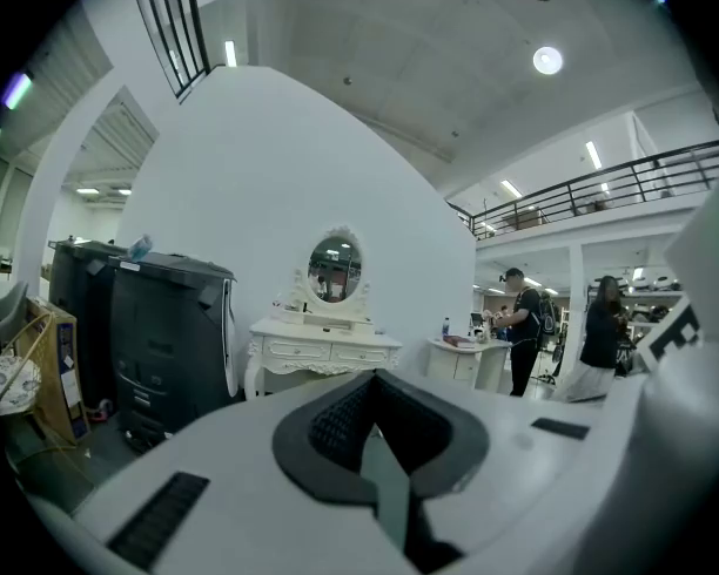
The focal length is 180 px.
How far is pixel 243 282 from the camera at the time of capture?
3.930 feet

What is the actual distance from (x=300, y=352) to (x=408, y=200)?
1.70 m

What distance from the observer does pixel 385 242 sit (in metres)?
1.60

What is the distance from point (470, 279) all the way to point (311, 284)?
71.93 inches

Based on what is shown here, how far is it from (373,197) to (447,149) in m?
5.00

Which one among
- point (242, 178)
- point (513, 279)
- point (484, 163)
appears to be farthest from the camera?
point (484, 163)

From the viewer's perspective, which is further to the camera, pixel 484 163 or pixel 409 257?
pixel 484 163

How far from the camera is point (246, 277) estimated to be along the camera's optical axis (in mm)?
1204

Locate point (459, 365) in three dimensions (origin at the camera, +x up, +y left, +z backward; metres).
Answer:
(-0.646, -0.816, -1.261)

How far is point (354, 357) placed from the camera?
1.09m

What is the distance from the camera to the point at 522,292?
142.4cm

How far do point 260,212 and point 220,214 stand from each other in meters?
0.32

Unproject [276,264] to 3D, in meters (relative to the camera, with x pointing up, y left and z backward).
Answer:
(0.173, 0.633, -1.288)

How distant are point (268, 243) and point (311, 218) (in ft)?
1.30

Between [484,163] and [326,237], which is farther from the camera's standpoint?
[484,163]

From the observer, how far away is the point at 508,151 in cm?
282.1

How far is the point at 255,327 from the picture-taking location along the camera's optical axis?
95.8 centimetres

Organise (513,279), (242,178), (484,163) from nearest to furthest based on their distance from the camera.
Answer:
(242,178) < (513,279) < (484,163)

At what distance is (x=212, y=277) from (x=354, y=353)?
0.90m

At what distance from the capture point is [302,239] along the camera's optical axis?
1.35 meters

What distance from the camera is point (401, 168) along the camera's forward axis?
1670 millimetres

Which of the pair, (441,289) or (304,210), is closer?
(304,210)

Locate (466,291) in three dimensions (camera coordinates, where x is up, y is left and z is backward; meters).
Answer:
(-0.053, -1.289, -1.923)
